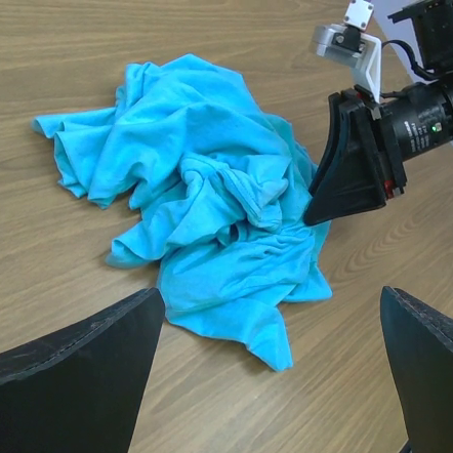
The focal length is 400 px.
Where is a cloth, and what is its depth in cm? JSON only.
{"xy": [216, 171], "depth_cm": 32.2}
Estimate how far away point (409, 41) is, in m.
0.753
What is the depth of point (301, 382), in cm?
37.4
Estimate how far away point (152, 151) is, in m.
0.328
